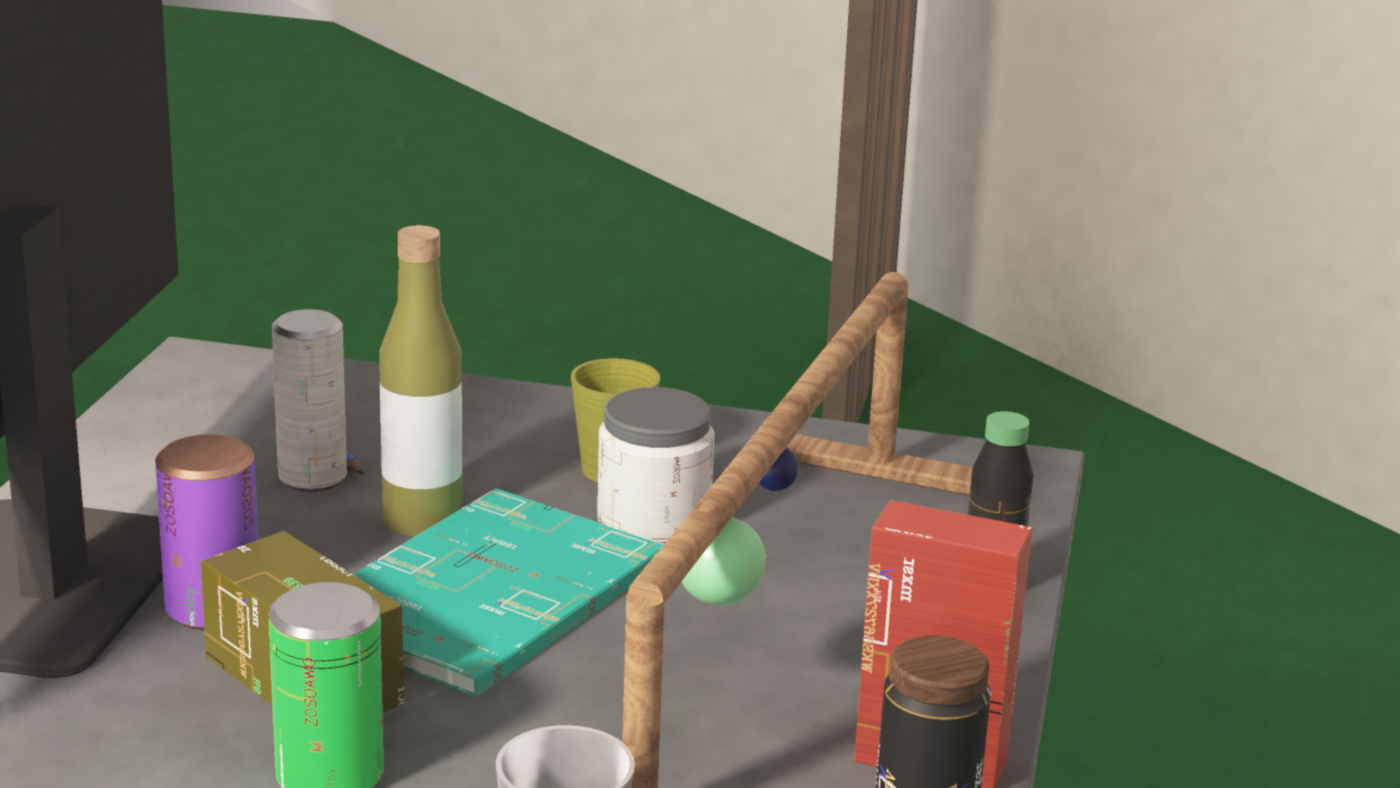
front-most of the surface at (593, 171), the jar at (653, 460): The jar at (653, 460).
front-most of the surface at (432, 645), the surface at (507, 461): The surface at (432, 645).
d_depth(the surface at (685, 73), the can at (309, 399)): 3.2 meters.
distance the bottle at (420, 395) to the can at (309, 399): 0.1 meters.
the bottle at (420, 395) depth (from camera): 1.7 meters.
the jar at (653, 460)–the surface at (685, 73) distance: 3.3 meters.
the surface at (835, 520) z distance from camera: 1.8 meters.
estimated depth of the surface at (398, 622): 1.5 meters.
